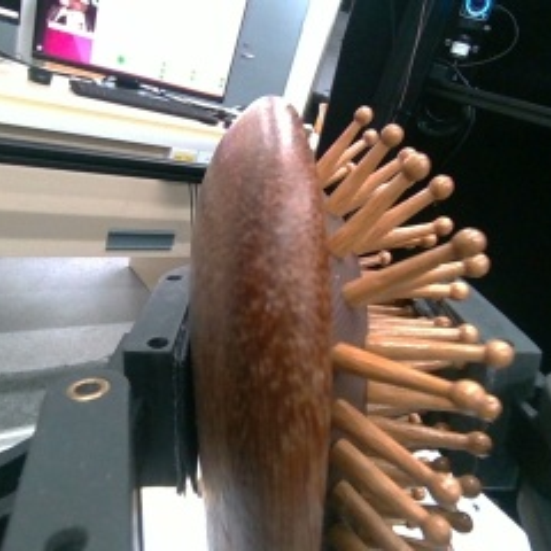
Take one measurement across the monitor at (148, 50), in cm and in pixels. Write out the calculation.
Actual size ≈ 62.6 cm
Endpoints: (33, 50), (235, 50)
Apparent size = 235 - 33 = 202 px
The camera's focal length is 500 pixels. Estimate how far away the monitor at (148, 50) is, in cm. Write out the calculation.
Depth = focal length · actual size / apparent size = 500 · 62.6 / 202 = 155.0 cm
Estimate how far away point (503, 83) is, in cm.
118.9
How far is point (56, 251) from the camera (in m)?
1.375
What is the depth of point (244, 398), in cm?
6.5
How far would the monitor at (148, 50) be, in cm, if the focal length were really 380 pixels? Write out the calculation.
Depth = focal length · actual size / apparent size = 380 · 62.6 / 202 = 117.8 cm
